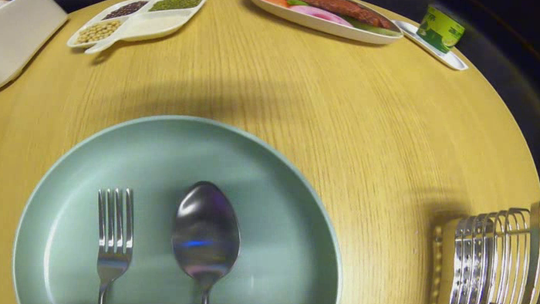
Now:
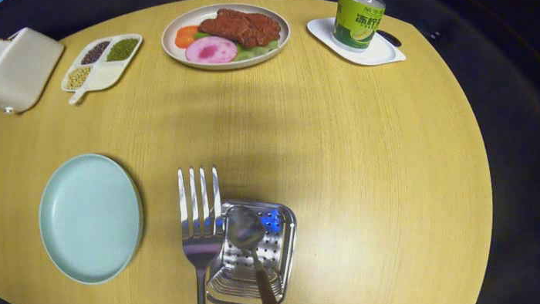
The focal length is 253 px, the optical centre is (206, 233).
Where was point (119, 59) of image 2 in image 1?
[175, 9]
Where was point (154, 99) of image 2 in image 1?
[260, 52]
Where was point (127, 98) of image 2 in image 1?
[204, 47]
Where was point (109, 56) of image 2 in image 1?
[155, 9]
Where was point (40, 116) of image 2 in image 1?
[21, 90]
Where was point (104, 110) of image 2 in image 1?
[158, 62]
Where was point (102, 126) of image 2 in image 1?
[159, 82]
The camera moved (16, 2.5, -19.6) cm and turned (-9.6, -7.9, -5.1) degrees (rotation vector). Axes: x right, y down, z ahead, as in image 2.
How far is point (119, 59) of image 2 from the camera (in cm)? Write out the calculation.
Same point in image 1: (175, 9)
Lens distortion: too large to triangulate
Depth ≈ 31.3 cm
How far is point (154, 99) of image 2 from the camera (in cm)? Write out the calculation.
Same point in image 1: (260, 52)
Lens distortion: too large to triangulate
Depth ≈ 31.7 cm
